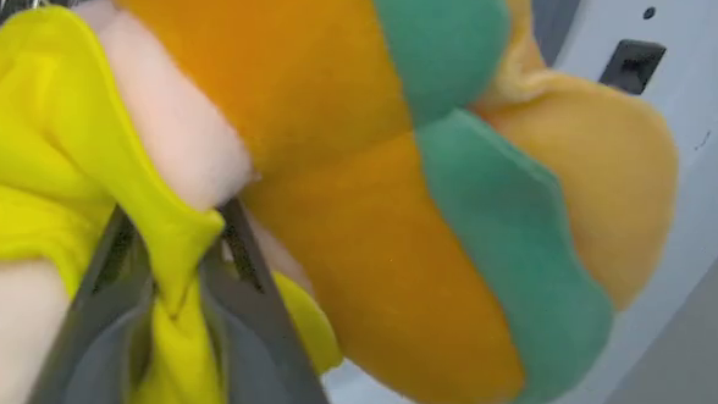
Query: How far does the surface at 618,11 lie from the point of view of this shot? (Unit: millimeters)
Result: 258 mm
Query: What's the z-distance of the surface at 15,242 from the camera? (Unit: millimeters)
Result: 85 mm
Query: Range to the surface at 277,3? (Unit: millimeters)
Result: 85 mm
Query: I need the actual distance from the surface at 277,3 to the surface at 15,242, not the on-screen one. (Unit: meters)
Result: 0.055 m
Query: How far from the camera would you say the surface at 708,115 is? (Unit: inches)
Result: 11.3 in
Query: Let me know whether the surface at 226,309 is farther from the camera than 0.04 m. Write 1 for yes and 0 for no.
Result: 1
